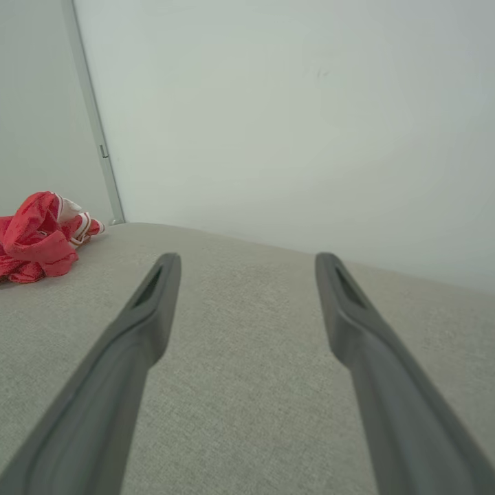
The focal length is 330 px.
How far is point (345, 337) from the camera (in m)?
0.081
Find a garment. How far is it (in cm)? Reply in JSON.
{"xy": [23, 246], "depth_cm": 40.1}
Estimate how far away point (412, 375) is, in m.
0.066
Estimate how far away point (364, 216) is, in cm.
59.9
